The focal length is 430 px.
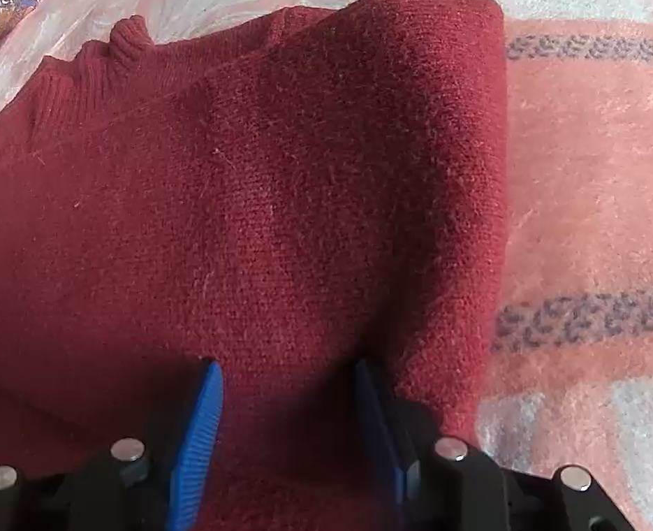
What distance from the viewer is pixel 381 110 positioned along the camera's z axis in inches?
4.82

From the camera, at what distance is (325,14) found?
16.4 centimetres

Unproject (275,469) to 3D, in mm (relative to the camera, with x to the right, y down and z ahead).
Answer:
(-14, 59, 115)

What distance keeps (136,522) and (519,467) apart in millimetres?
94

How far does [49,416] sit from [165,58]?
0.18m

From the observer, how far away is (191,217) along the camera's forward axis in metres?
0.15

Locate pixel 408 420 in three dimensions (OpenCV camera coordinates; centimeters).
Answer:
(1.8, 3.4, 8.9)

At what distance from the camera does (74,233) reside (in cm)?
16.5

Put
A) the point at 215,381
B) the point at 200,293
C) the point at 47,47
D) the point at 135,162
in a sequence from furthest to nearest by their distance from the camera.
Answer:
the point at 47,47, the point at 135,162, the point at 200,293, the point at 215,381

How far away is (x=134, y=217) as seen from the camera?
156mm

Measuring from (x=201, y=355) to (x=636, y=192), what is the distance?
0.496ft

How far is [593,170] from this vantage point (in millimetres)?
119

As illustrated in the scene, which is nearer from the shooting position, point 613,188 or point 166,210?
point 613,188

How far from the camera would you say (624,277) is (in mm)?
106

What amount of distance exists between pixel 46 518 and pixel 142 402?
0.242ft

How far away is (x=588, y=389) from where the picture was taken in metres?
0.10

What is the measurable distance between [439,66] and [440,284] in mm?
64

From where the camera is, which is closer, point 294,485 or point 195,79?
point 294,485

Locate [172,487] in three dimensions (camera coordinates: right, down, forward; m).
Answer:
(-0.028, 0.041, 0.069)

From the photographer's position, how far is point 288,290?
0.420ft

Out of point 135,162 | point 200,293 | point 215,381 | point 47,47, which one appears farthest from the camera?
point 47,47

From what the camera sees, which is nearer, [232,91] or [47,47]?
[232,91]

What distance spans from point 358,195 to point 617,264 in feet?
0.27
